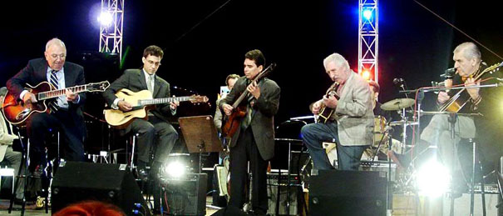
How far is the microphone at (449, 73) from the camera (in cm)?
555.9
